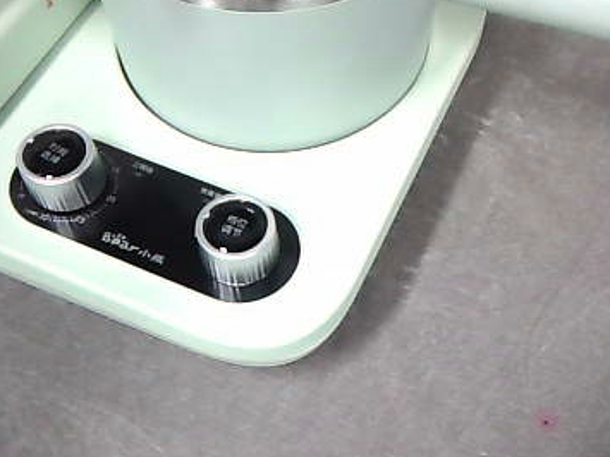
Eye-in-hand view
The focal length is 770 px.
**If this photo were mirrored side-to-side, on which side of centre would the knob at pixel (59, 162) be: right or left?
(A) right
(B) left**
(A) right

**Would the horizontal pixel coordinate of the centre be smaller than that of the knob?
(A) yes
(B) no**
(B) no

